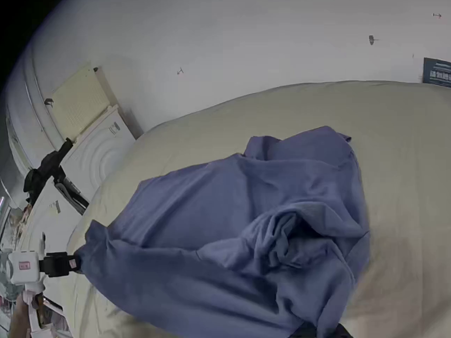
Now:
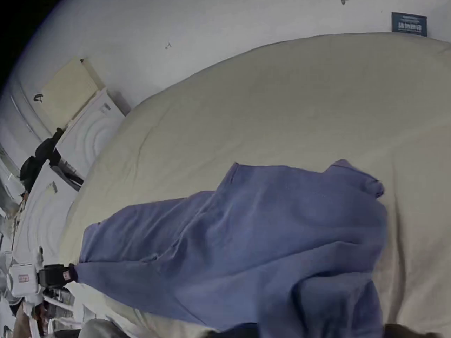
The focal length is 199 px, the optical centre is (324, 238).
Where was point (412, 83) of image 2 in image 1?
out of view
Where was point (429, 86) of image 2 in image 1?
out of view
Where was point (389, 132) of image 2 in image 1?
[422, 324]
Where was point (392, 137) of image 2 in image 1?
[423, 334]
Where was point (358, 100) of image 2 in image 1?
[391, 250]
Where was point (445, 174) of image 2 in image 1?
out of view
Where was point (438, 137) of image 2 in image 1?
out of view
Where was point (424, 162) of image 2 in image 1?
out of view
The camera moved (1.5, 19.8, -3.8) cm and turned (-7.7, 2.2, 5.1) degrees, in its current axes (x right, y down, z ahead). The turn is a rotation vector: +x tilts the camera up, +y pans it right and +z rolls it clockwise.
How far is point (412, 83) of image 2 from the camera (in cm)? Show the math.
In image 1: out of view, so can't triangulate
Depth ≈ 28.0 cm
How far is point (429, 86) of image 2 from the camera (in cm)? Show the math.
In image 1: out of view, so can't triangulate
Depth ≈ 27.2 cm
